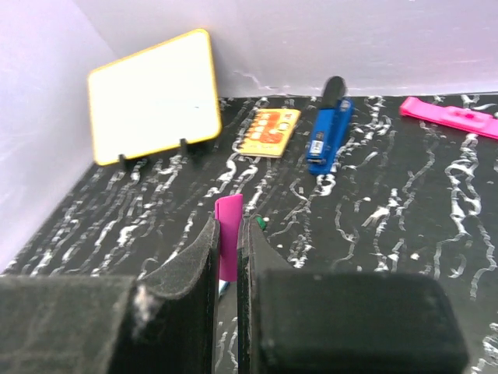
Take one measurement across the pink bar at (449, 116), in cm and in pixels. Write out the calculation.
Physical size ≈ 2.7 cm
Opposite edges: (447, 126), (453, 106)
Apparent size = sqrt((453 - 447)^2 + (126 - 106)^2) = 21 px
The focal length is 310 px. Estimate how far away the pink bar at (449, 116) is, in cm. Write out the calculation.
Distance = focal length * physical size / apparent size = 310 * 2.7 / 21 = 39.9 cm
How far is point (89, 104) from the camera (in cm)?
72.1
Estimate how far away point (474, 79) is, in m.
0.415
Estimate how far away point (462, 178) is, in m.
0.353
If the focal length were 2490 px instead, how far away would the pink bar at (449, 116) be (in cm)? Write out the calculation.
Distance = focal length * physical size / apparent size = 2490 * 2.7 / 21 = 320.1 cm
